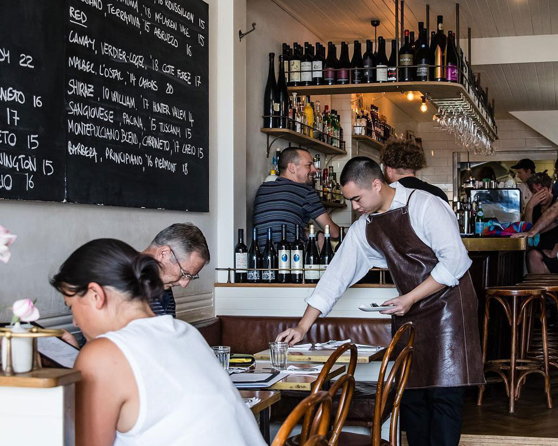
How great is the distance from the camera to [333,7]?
22.1 feet

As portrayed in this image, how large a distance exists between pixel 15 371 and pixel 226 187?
146 inches

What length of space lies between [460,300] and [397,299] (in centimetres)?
31

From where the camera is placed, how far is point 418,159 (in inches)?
187

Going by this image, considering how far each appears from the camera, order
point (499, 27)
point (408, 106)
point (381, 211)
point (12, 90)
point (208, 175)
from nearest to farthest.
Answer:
point (12, 90), point (381, 211), point (208, 175), point (499, 27), point (408, 106)

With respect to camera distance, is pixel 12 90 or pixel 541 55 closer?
pixel 12 90

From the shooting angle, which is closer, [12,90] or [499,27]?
[12,90]

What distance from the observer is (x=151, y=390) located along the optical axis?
170 centimetres

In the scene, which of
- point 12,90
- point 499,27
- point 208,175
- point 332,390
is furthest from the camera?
point 499,27

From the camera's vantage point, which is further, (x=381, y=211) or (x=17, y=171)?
(x=381, y=211)

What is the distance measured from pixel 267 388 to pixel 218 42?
9.85 ft

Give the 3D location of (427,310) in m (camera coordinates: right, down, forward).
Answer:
(0.67, 0.40, 3.75)

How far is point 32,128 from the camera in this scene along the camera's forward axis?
329 centimetres

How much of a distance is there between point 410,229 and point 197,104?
1.79 metres

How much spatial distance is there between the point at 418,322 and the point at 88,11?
2073mm

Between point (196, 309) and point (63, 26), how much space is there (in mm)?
2009

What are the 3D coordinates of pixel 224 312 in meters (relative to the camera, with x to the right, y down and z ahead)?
(-0.35, 0.56, 5.22)

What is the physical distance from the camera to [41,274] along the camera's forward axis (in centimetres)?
348

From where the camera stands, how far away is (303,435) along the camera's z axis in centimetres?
249

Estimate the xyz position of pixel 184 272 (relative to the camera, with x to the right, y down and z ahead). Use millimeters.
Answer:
(-379, 198, 3326)

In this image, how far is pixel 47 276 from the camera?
11.6 ft

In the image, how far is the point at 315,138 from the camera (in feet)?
22.7

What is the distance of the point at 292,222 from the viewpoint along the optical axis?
5.48m
